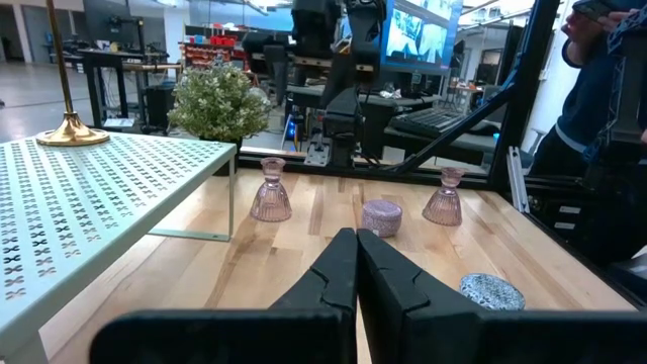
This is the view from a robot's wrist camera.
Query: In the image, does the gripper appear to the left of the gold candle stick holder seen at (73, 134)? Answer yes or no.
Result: no
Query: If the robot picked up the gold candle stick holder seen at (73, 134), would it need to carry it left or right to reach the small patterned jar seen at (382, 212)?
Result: right
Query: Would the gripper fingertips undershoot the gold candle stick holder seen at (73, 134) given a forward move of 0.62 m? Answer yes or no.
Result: no
